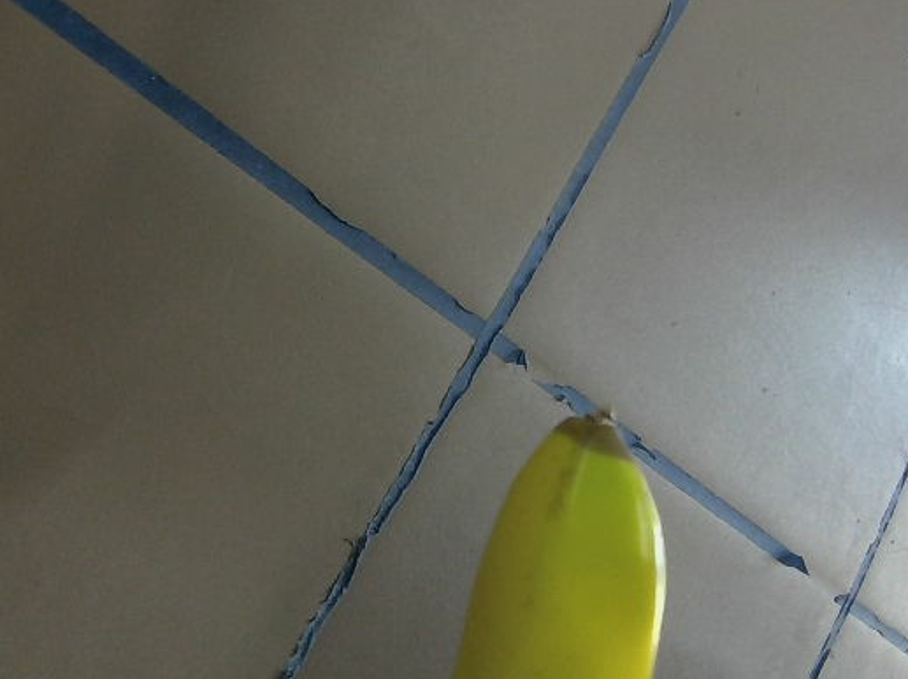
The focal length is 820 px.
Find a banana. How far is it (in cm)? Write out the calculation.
Pixel: (569, 583)
Edges: (487, 546), (662, 546)
Span in the image = 662 − 487 = 175 px
True span ≈ 3.5 cm
Depth = focal length × true span / span in the image = 820 × 3.5 / 175 = 16.4 cm
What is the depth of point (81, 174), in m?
0.283
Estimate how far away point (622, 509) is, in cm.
15.8
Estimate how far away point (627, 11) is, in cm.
40.3
